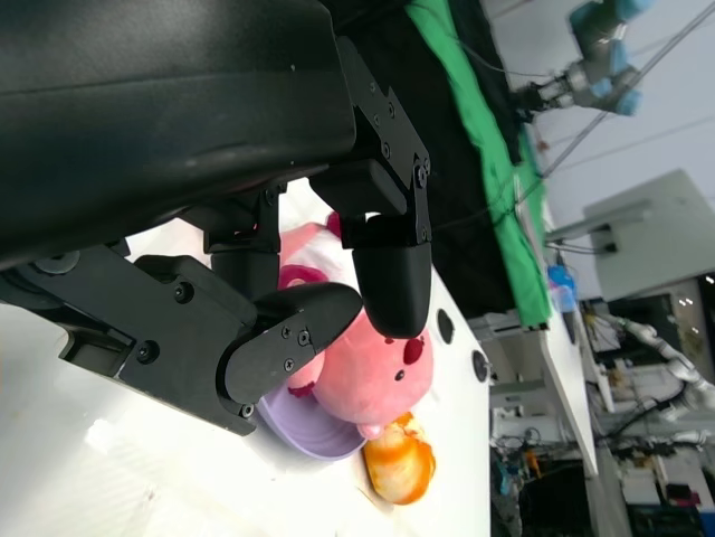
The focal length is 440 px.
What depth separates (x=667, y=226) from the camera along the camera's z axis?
137.2 cm

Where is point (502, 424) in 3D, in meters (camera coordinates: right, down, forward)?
(0.837, 0.941, 2.663)

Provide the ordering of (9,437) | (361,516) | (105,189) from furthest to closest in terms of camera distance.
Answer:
1. (361,516)
2. (9,437)
3. (105,189)

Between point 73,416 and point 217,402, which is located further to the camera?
point 73,416

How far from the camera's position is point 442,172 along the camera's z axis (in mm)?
902

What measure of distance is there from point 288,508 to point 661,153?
219.8cm

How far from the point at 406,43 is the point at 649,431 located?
7.624 feet

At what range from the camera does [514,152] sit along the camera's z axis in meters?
1.171

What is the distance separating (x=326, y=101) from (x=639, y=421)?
105.25 inches

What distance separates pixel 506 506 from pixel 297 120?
1.468 m

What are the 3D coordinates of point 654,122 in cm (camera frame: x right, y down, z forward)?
(123.6, -62.2, 186.5)

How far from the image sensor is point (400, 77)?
0.828m

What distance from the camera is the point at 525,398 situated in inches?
54.40

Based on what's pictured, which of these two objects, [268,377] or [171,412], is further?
[171,412]

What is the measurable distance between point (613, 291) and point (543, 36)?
3.442 ft

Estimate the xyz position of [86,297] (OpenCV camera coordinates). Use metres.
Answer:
(-0.043, 0.004, 0.069)

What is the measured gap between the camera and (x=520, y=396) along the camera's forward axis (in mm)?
1394

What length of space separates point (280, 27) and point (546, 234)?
1635mm

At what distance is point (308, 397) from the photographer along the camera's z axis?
1.262 ft

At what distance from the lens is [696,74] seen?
1.719m

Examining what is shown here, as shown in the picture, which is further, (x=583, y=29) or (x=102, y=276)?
(x=583, y=29)

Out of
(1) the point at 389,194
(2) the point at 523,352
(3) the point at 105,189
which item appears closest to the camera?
(3) the point at 105,189

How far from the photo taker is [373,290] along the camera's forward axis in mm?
142
